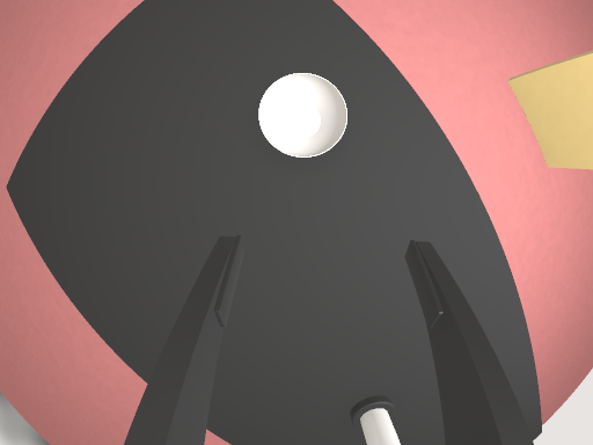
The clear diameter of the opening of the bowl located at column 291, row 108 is 4.1 inches.
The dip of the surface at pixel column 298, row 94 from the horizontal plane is 42°.
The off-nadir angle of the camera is 10°.
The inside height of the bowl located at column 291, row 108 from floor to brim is 1.5 inches.
